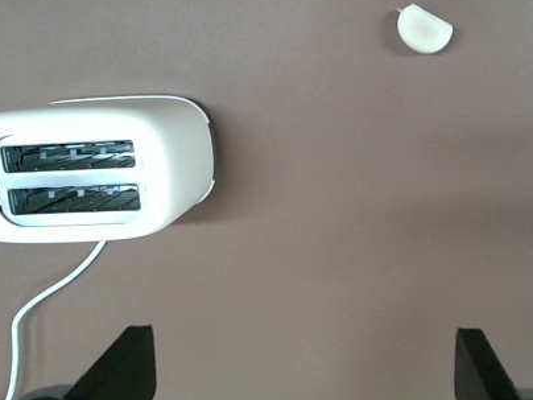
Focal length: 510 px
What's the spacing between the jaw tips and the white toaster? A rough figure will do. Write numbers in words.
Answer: Four hundred seven millimetres
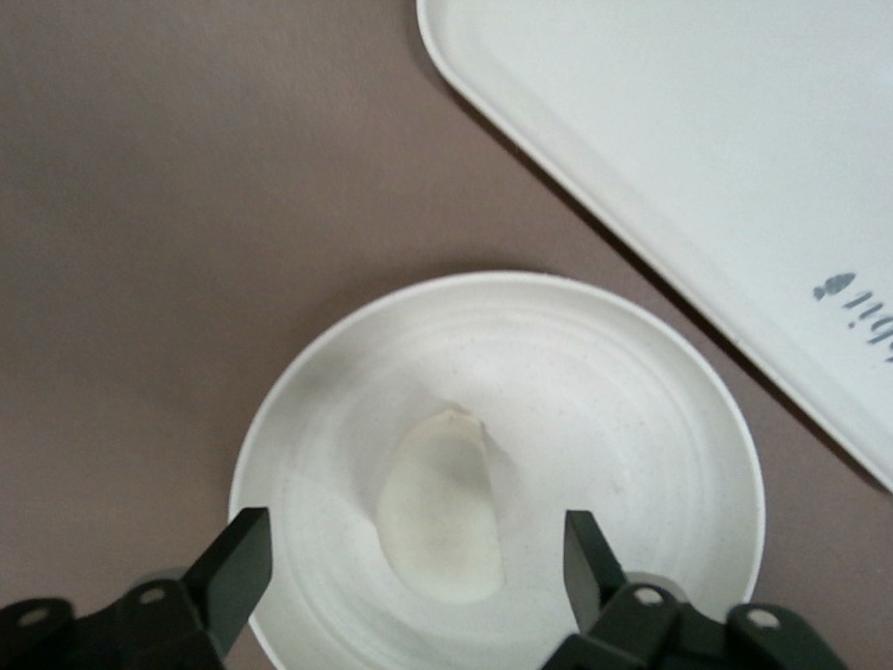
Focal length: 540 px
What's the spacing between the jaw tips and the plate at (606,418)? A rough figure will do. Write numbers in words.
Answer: Ninety-two millimetres
